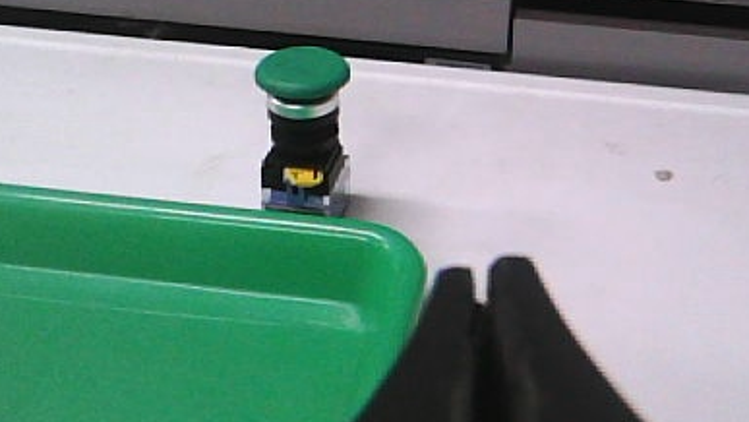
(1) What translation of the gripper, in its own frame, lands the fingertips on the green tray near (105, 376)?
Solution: The gripper should go 13.3 cm to the left, 14.5 cm down and 17.8 cm forward.
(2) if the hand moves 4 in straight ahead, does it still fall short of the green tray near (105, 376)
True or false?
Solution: True.
